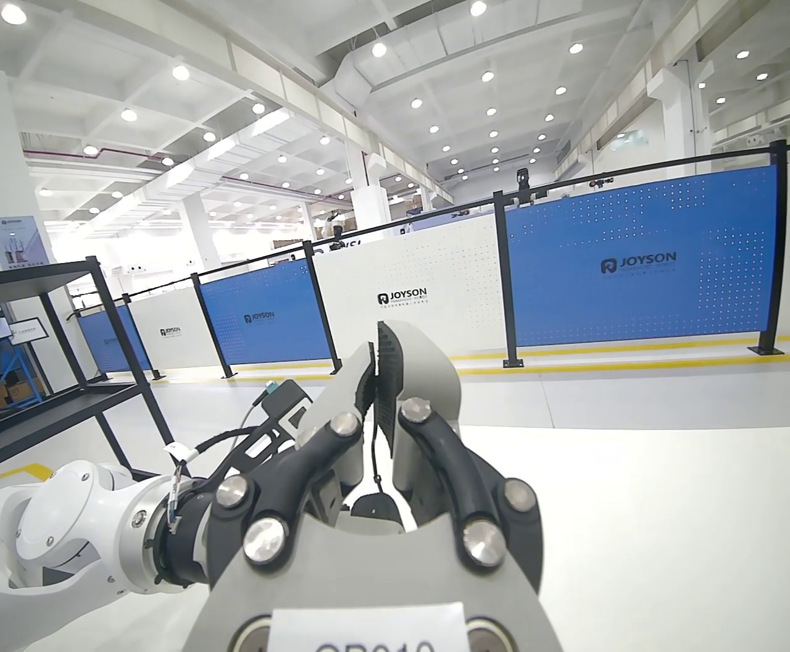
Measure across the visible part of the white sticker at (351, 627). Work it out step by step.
Physical size ≈ 3.2 cm
Edge pixels: (271, 627), (465, 627)
Size in pixels = 465 - 271 = 194 px
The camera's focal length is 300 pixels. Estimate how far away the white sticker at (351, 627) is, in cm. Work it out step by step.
Depth = focal length × physical size / size in pixels = 300 × 3.2 / 194 = 4.9 cm
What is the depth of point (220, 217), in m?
5.738
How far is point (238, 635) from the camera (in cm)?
4.8
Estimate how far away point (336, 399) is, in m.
0.100
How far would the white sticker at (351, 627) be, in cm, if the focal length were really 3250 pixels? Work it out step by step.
Depth = focal length × physical size / size in pixels = 3250 × 3.2 / 194 = 53.6 cm
